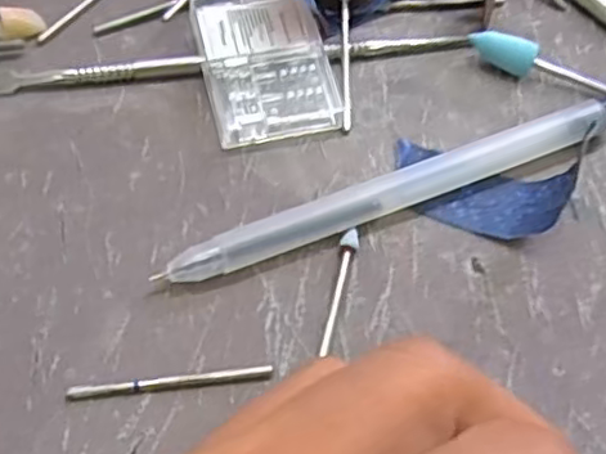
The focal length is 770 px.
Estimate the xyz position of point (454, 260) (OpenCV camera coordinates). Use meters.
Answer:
(0.037, 0.008, 0.190)

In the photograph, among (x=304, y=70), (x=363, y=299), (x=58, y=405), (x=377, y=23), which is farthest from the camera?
(x=377, y=23)

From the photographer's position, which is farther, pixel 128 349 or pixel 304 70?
pixel 304 70

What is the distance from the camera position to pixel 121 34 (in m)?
0.220

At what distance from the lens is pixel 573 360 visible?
0.179m

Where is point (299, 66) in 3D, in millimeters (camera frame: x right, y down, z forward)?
(-1, -43, 205)

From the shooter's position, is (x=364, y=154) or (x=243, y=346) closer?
(x=243, y=346)

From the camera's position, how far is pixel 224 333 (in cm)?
17.4

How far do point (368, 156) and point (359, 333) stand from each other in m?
0.051

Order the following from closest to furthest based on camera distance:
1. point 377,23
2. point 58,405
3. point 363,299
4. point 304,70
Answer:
point 58,405, point 363,299, point 304,70, point 377,23

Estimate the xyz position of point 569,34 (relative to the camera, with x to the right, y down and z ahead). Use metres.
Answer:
(0.080, -0.058, 0.237)

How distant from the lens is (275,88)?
0.203m

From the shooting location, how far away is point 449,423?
11.9cm

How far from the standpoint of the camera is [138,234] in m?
0.185

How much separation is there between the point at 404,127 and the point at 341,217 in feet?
0.129

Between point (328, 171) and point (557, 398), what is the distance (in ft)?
0.251

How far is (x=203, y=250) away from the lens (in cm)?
17.5

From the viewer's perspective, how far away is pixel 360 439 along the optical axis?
0.109 m

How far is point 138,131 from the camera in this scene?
0.201 metres

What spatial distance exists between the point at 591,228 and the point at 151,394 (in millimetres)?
116

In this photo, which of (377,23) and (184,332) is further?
(377,23)

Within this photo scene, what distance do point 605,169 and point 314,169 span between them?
0.078 m
